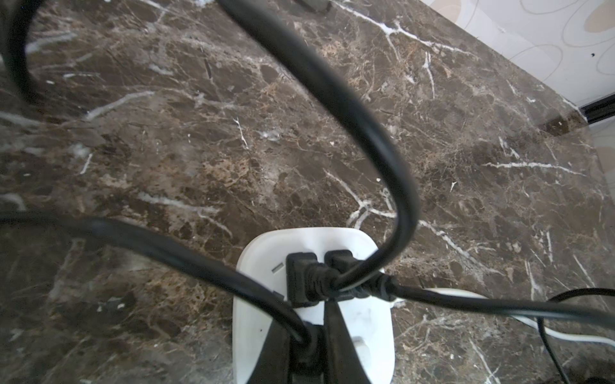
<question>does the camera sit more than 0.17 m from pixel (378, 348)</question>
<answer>no</answer>
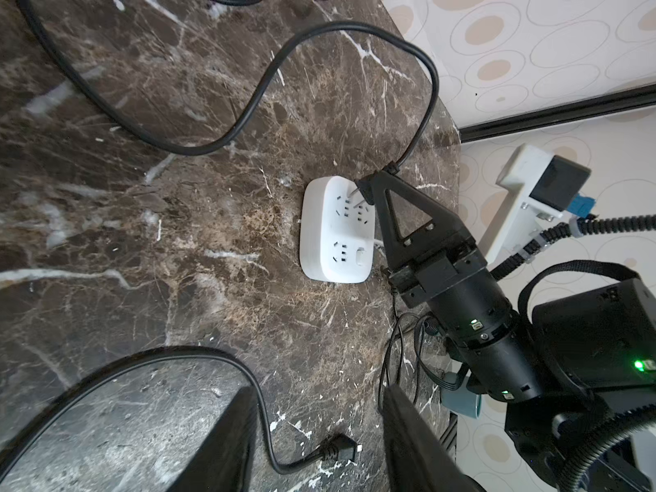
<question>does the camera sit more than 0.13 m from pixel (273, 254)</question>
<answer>yes</answer>
